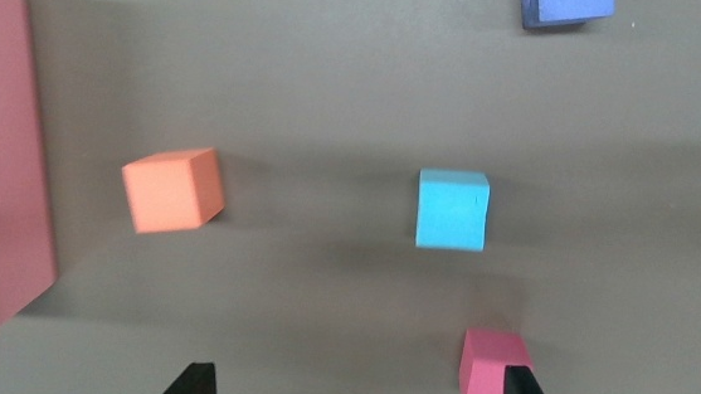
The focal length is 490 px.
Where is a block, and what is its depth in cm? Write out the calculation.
Location: (175, 191)
Edges: (128, 199), (221, 183)
Size in the image = √((221 − 128)² + (199 − 183)²) = 94 px
Real size ≈ 8.4 cm
Depth = focal length × real size / size in the image = 490 × 8.4 / 94 = 43.8 cm
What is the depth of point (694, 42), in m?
0.438
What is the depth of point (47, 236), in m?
0.502
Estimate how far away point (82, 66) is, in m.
0.463
